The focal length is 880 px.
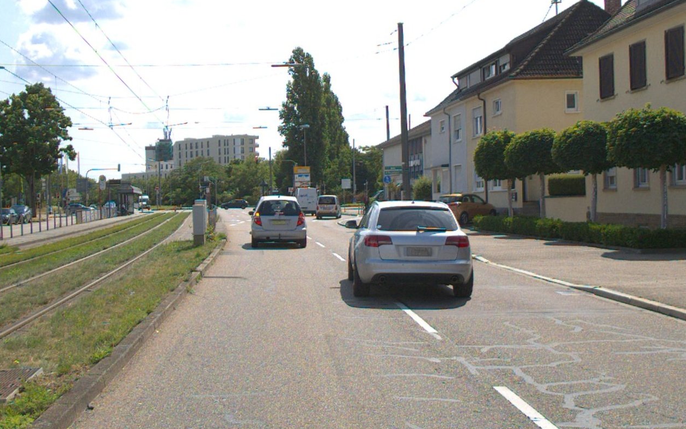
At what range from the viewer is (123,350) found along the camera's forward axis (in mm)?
8289

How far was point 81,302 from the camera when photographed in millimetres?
13154

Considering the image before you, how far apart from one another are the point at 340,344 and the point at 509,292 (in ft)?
18.5

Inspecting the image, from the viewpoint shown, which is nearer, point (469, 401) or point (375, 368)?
point (469, 401)

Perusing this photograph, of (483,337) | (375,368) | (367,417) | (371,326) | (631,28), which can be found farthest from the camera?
(631,28)

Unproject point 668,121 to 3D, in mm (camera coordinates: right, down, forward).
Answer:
(8212, -2237, 22606)

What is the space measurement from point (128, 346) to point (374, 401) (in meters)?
2.83

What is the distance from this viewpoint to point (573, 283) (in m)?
16.0

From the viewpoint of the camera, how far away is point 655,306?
12.7m

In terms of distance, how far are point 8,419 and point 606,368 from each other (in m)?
5.23

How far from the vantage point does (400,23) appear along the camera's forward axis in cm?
4962

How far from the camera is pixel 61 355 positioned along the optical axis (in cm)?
874

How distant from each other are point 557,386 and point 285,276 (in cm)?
1015

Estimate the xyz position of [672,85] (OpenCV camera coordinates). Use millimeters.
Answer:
(10124, -3787, 27481)

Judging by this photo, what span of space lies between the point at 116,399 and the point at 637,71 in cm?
2605

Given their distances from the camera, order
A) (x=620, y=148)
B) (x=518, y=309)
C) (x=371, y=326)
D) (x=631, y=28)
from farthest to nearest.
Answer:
(x=631, y=28) → (x=620, y=148) → (x=518, y=309) → (x=371, y=326)

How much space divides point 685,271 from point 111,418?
43.5 ft

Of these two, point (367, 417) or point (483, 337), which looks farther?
point (483, 337)

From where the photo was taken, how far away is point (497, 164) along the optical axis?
3594 centimetres

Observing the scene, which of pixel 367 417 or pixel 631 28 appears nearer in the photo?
pixel 367 417

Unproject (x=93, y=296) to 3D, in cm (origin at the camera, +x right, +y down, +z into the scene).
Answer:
(-399, 126, 1390)

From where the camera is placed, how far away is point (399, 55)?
49.7 meters

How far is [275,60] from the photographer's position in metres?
48.5
